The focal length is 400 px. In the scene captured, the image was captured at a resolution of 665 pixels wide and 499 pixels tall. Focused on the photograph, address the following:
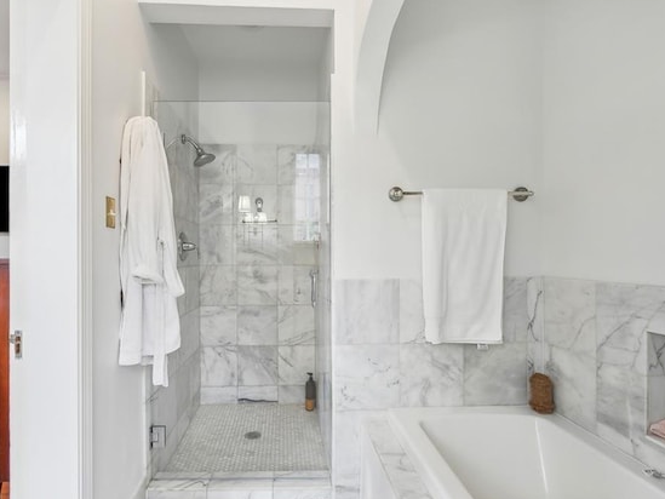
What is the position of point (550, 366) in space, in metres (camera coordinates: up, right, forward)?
(-0.56, 1.04, 1.97)

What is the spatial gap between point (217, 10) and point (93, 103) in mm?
913

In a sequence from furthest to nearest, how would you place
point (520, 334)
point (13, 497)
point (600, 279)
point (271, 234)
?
point (271, 234) > point (520, 334) > point (600, 279) > point (13, 497)

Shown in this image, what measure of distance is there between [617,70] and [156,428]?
8.62ft

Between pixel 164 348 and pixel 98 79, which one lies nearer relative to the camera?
pixel 98 79

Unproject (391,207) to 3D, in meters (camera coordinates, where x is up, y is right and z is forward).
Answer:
(0.20, 0.29, 1.97)

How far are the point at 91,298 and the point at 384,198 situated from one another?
1327 mm

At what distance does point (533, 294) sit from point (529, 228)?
334 millimetres

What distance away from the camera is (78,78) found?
50.7 inches

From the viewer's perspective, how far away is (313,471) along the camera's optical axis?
2.02 meters

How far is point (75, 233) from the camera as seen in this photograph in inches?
51.1

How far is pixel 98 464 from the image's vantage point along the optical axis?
57.1 inches

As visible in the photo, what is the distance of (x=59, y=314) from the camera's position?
1.29 metres

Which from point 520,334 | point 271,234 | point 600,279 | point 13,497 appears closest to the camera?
point 13,497

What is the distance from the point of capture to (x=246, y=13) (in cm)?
199

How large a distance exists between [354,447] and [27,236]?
1.63 m

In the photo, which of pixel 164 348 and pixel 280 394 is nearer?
pixel 164 348

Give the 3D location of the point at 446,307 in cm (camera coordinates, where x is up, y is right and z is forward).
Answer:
(-27, 54, 193)

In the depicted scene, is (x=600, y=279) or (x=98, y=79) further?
(x=600, y=279)

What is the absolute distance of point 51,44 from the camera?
4.16 ft

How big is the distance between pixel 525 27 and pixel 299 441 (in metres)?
2.54

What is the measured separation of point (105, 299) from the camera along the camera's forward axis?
1.53 metres

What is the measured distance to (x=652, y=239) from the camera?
148 centimetres
